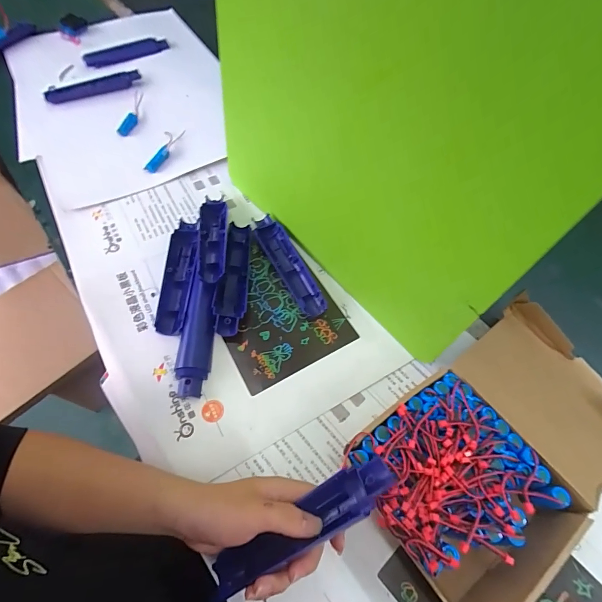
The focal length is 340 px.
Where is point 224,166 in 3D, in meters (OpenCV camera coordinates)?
(-0.117, -0.206, 0.527)

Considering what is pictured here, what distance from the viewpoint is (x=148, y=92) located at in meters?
0.685

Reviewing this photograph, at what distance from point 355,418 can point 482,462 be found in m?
0.123

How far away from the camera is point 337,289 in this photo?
17.58 inches

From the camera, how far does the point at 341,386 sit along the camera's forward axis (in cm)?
38.5

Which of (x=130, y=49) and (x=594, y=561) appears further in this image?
(x=130, y=49)

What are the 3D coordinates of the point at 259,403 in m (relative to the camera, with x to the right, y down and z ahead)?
(-0.045, 0.110, 0.371)

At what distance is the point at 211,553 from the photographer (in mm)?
289

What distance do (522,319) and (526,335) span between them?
2.0 cm

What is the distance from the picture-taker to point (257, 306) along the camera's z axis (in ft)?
1.403

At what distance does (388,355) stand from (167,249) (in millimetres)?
314

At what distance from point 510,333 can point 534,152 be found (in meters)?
0.224

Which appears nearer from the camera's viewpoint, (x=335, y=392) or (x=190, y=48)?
(x=335, y=392)

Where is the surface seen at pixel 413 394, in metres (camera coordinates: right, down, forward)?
(0.109, 0.091, 0.334)

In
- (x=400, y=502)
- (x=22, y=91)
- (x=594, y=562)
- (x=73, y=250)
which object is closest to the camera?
(x=400, y=502)

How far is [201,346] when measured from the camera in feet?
1.286

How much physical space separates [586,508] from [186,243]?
1.639ft

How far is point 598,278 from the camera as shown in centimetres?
45.4

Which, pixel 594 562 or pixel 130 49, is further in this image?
pixel 130 49

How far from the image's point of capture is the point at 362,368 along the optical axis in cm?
39.6

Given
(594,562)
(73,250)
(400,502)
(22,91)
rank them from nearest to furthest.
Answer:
(400,502)
(594,562)
(73,250)
(22,91)

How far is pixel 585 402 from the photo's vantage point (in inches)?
14.79

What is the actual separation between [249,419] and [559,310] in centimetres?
41.9
